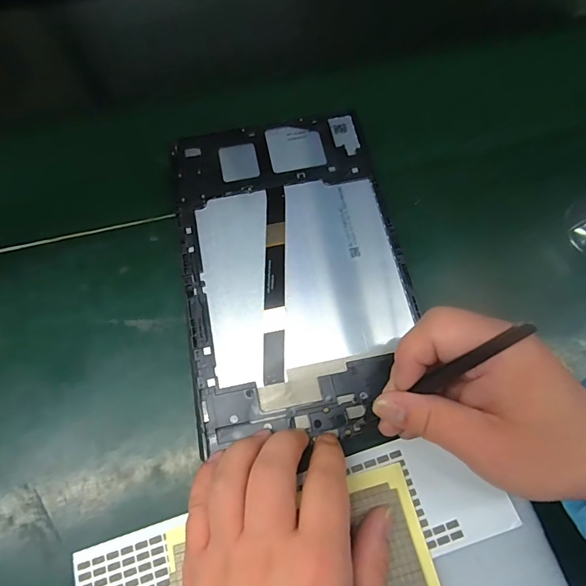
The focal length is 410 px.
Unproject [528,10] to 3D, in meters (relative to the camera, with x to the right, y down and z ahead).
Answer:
(0.473, -0.567, 0.825)

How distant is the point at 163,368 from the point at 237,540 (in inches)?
4.82

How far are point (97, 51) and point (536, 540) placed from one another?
1069 mm

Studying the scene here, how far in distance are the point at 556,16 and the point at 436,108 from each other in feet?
1.237

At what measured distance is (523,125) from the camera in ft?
3.271

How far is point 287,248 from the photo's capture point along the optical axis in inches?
11.47

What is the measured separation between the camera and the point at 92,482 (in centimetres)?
25.4

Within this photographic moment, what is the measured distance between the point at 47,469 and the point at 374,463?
202 millimetres

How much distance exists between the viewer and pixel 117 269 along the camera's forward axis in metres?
0.303

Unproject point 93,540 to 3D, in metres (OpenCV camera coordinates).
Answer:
(-0.116, 0.144, 0.239)

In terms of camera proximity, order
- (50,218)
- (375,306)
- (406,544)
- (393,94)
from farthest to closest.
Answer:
(393,94) > (50,218) > (375,306) > (406,544)

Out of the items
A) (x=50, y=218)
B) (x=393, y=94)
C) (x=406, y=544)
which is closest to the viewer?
(x=406, y=544)

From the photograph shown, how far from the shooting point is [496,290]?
29.9 cm

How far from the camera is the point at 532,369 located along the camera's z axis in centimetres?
18.2

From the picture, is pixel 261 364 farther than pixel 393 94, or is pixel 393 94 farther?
pixel 393 94

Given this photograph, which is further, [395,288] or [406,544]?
[395,288]

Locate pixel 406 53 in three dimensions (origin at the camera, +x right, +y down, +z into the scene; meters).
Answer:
(0.300, -0.634, 1.090)

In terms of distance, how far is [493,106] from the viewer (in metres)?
1.034

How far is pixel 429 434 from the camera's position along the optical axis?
0.203 meters

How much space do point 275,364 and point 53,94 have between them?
0.919 metres

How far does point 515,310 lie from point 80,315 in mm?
307

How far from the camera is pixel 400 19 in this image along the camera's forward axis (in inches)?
40.85

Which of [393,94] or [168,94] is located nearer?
[168,94]
